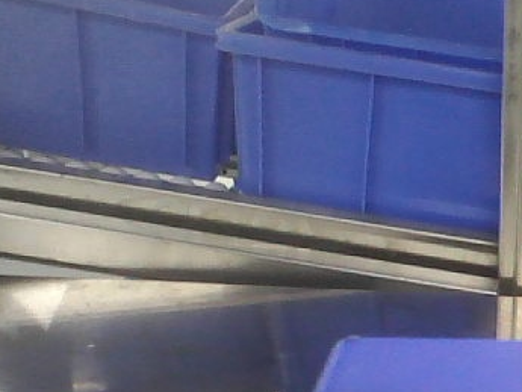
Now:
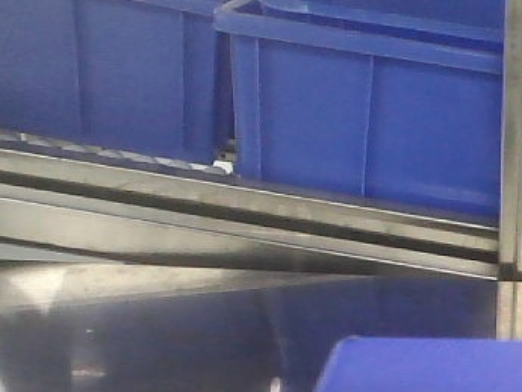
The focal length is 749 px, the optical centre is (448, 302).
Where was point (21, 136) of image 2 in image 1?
[24, 153]
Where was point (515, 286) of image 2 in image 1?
[515, 301]
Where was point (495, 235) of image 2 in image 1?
[495, 250]
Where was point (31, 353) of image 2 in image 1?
[32, 368]
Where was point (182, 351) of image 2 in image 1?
[183, 366]
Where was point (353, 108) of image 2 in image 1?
[353, 125]
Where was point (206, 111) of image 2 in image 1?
[208, 128]
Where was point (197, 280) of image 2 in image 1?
[198, 295]
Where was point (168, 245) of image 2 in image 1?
[170, 261]
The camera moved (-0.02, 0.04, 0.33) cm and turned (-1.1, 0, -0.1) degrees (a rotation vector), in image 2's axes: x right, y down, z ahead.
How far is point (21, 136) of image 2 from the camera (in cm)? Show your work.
Match in image 1: (24, 153)
Lens distortion: small
Without the rotation = (24, 153) rotated by (1.1, 0, 0.1) degrees = (23, 137)
Disparity in x = 23 - 21 = 2 px, too small to triangulate
Estimated depth ~ 76.5 cm
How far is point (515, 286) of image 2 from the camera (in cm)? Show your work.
Match in image 1: (515, 301)
Lens distortion: small
Without the rotation = (515, 301) rotated by (1.1, 0, 0.1) degrees = (515, 287)
Disparity in y = 287 - 286 = 1 px, too small to triangulate
Estimated depth ~ 65.9 cm
